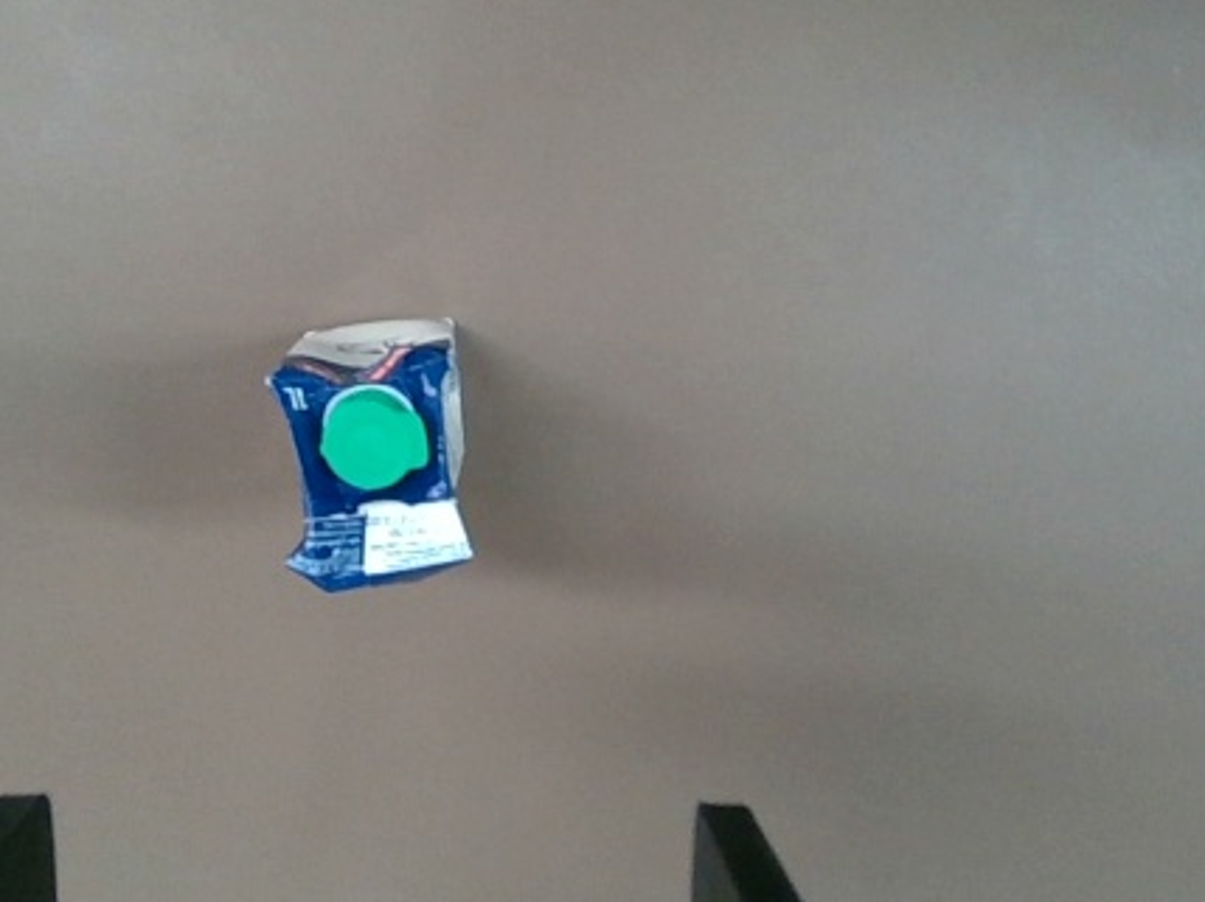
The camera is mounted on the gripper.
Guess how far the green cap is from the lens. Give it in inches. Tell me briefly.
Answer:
14.0in, roughly.
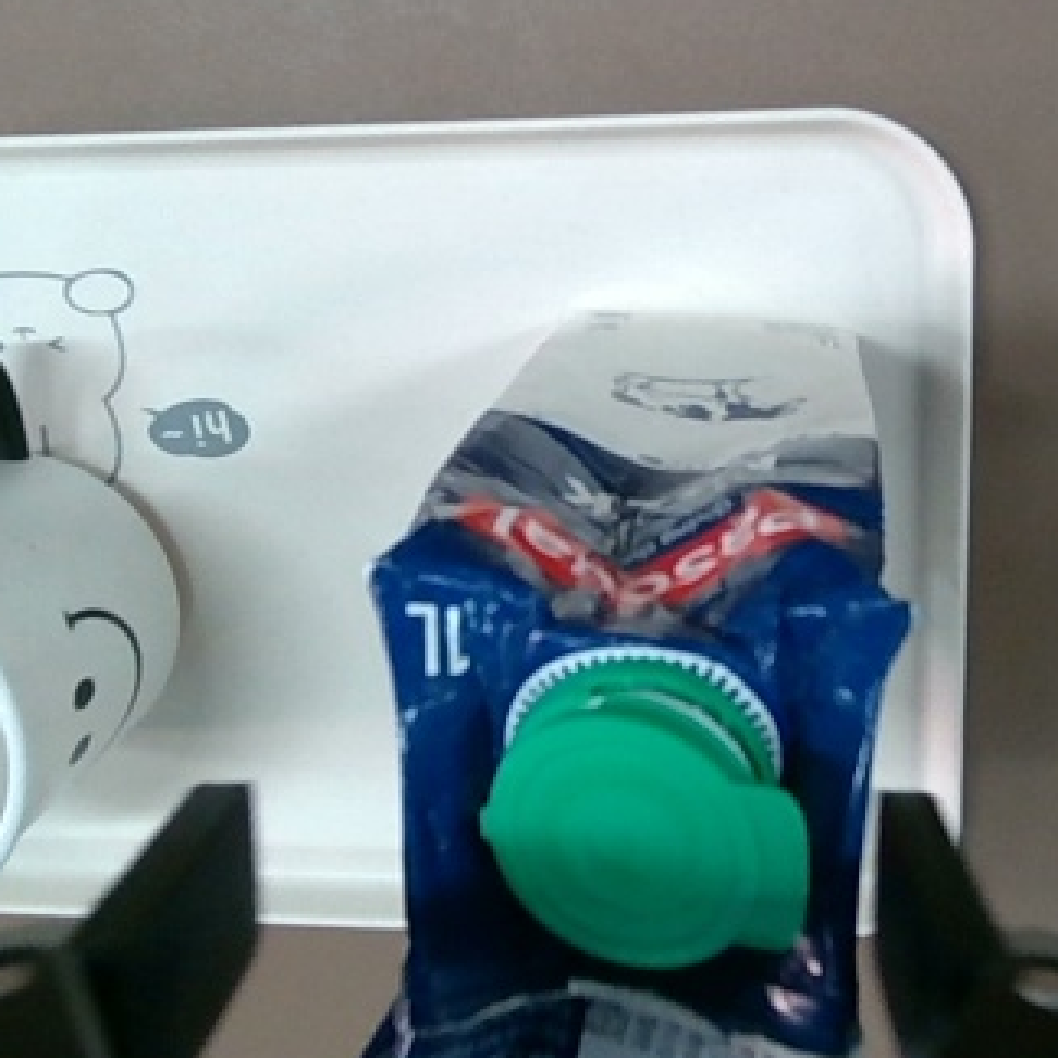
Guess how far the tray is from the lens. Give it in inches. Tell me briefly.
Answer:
13.1in, roughly.
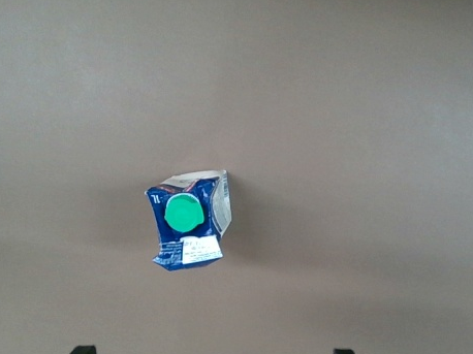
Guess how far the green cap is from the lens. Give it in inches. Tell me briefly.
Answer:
13.8in, roughly.
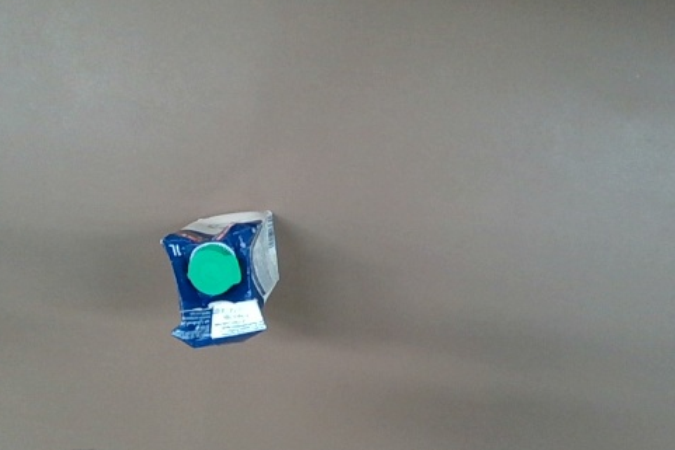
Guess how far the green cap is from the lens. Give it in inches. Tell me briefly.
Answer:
13.8in, roughly.
